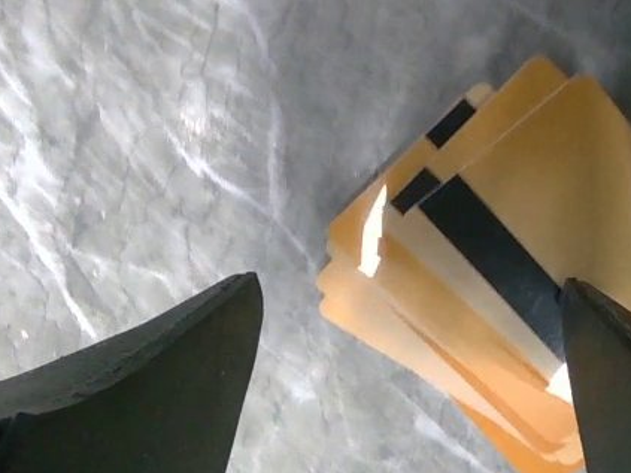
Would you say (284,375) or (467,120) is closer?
(467,120)

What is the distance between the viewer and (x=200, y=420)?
0.119 metres

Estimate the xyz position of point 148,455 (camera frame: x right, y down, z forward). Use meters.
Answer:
(-0.023, 0.032, 0.100)

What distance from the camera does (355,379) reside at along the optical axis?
0.185m

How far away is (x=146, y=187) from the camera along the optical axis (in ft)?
0.584

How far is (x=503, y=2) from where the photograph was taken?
13.4 centimetres

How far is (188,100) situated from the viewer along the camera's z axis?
0.541 ft

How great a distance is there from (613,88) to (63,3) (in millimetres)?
130

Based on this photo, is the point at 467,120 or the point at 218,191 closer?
the point at 467,120

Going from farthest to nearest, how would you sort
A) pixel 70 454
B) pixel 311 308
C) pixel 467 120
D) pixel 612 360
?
pixel 311 308, pixel 467 120, pixel 612 360, pixel 70 454

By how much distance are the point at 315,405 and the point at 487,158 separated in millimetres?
93

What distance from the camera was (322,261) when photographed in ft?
0.567

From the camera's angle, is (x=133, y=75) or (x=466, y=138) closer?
(x=466, y=138)

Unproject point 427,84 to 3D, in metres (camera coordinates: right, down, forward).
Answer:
(0.026, -0.035, 0.146)

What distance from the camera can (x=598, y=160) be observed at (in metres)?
0.131

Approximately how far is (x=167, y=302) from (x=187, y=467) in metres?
0.083

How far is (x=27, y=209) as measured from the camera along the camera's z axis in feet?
0.628

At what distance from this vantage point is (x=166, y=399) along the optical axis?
105 mm

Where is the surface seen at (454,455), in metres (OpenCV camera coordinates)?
(0.041, 0.065, 0.188)

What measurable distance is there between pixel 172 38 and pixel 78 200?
54mm

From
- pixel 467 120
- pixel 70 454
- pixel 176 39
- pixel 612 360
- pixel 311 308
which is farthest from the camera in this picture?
pixel 311 308

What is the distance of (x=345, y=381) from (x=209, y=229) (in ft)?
0.187

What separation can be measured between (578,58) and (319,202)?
0.072 meters
